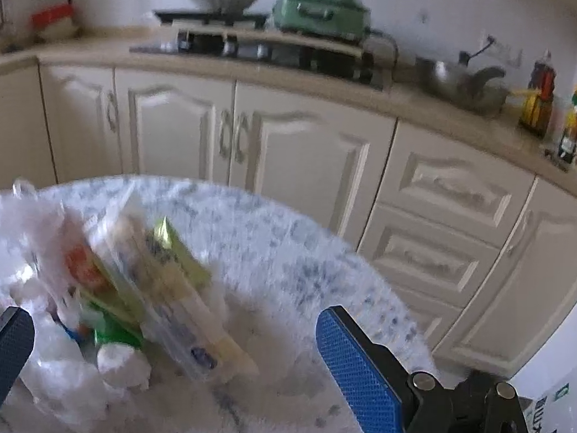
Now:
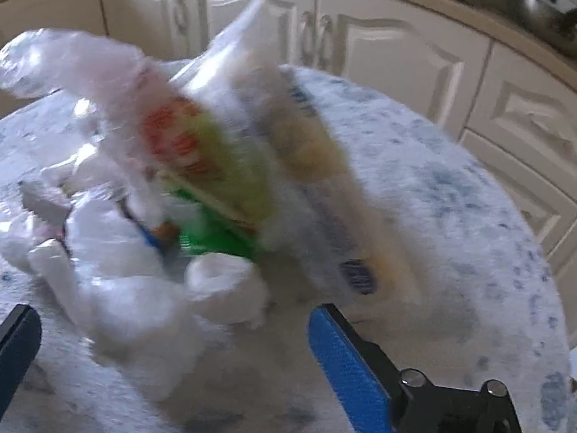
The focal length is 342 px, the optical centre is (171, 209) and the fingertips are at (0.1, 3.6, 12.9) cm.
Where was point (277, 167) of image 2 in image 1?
[142, 296]
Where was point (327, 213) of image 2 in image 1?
[175, 321]
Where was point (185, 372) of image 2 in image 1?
[99, 419]
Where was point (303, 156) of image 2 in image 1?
[158, 288]
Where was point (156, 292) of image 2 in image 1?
[75, 369]
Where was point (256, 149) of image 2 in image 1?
[129, 285]
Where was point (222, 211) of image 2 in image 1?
[119, 316]
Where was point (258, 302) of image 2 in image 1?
[144, 374]
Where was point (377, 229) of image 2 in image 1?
[214, 328]
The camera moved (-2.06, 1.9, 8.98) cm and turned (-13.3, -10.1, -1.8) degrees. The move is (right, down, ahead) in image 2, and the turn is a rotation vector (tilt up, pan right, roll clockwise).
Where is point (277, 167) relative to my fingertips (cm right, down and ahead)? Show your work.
In image 1: (142, 296)
Lens distortion: small
Without the rotation = (142, 296) rotated by (13.3, 10.1, 1.8) degrees = (201, 215)
Disparity in x = 201 - 277 = -76 px
Pixels from centre = 201 - 171 = 30 px
Depth = (focal length * move right - pixels from centre * move ahead) / disparity = (342 * (-2.06) - 30 * 8.98) / (-76) = (-704.52 - 269.4) / (-76) = -973.92 / (-76) = 12.8 cm
Right of the camera = (x - centre x) * depth / focal length = (277 - 171) * 12.8 / 342 = 4.0 cm
Down from the camera = (y - centre y) * depth / focal length = (167 - 209) * 12.8 / 342 = -1.6 cm
Offset = (right, down, depth) - fingertips = (4.0, -1.6, 12.8) - (0.1, 3.6, 12.9) = (3.9, -5.2, -0.1) cm
Is that point where the fingertips would close? no
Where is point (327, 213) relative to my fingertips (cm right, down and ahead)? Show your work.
In image 1: (175, 321)
Lens distortion: too large to triangulate
Depth: about 11.8 cm
Right of the camera: about 5.8 cm
Down from the camera: about 0.1 cm
Offset = (right, down, depth) - fingertips = (5.8, 0.1, 11.8) - (0.1, 3.6, 12.9) = (5.7, -3.5, -1.1) cm
Is that point where the fingertips would close? no
